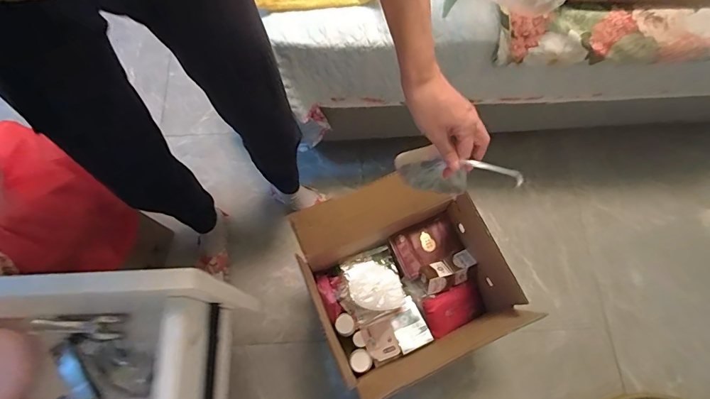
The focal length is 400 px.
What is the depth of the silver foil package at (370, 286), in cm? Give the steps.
Endpoints: (346, 285), (402, 286)
True size ≈ 12.6 cm
Size in pixels = √((402 − 346)² + (286 − 285)²) = 56 px
Depth = focal length × true size / size in pixels = 400 × 12.6 / 56 = 90.0 cm
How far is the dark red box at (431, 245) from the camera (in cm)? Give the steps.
Endpoints: (396, 259), (455, 229)
True size ≈ 15.4 cm
Size in pixels = √((455 − 396)² + (259 − 229)²) = 66 px
Depth = focal length × true size / size in pixels = 400 × 15.4 / 66 = 93.3 cm
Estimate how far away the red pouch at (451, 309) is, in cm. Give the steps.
Endpoints: (425, 320), (479, 293)
True size ≈ 13.8 cm
Size in pixels = √((479 − 425)² + (320 − 293)²) = 60 px
Depth = focal length × true size / size in pixels = 400 × 13.8 / 60 = 92.0 cm
